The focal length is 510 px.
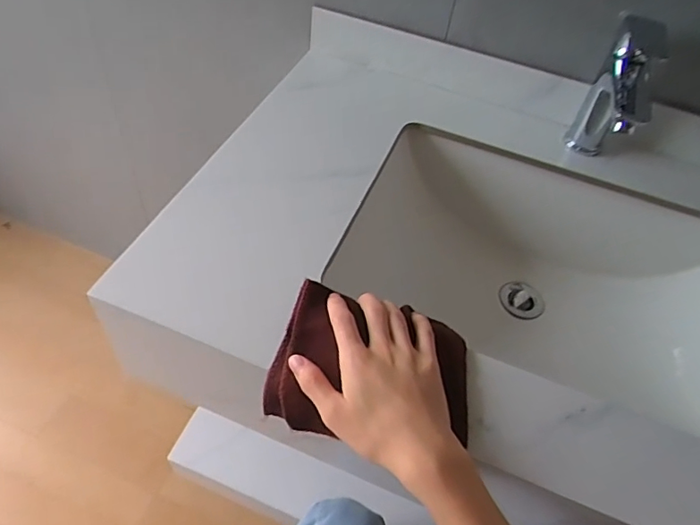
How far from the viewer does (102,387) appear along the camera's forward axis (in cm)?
116.4

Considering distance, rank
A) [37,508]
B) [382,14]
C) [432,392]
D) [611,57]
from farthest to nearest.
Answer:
[37,508] → [382,14] → [611,57] → [432,392]

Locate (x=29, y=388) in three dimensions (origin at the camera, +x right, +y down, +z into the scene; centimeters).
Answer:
(-74.0, 29.2, 116.7)

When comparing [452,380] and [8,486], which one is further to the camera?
[8,486]

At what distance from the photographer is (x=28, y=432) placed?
3.669 feet

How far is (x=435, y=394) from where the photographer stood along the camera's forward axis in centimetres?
38.8

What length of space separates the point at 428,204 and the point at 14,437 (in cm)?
104.5

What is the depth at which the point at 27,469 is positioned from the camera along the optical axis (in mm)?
1086

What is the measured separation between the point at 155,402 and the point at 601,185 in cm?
99.9

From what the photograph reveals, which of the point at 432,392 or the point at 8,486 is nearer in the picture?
the point at 432,392

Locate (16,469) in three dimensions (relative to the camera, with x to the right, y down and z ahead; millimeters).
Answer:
(-717, 444, 1084)

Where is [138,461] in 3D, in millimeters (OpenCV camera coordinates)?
(-460, 431, 1098)

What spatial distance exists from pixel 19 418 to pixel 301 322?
103.5 cm

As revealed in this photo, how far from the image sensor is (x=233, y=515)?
1.00 m

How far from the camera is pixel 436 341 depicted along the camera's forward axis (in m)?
0.43

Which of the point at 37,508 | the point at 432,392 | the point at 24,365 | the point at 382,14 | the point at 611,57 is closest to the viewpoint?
the point at 432,392

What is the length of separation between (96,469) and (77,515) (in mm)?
90

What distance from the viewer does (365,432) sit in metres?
0.36

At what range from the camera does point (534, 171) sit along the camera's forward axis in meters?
0.66

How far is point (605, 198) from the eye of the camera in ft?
1.98

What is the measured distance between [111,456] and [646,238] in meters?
1.10

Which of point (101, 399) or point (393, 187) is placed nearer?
point (393, 187)

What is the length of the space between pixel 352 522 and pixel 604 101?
0.57 m
